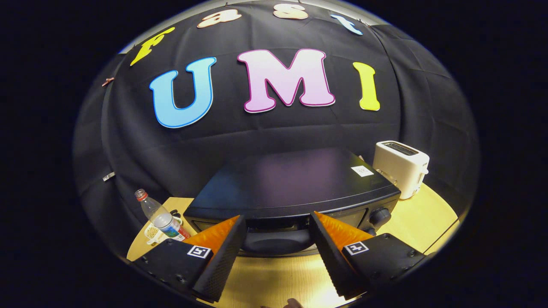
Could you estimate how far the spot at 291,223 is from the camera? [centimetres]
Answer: 14.7
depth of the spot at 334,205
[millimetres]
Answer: 151
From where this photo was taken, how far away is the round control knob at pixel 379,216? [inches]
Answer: 5.6
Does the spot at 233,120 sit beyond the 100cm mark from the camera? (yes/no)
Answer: no
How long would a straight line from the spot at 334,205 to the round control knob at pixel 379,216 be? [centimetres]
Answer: 8.7
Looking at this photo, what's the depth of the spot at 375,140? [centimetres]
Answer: 60.3
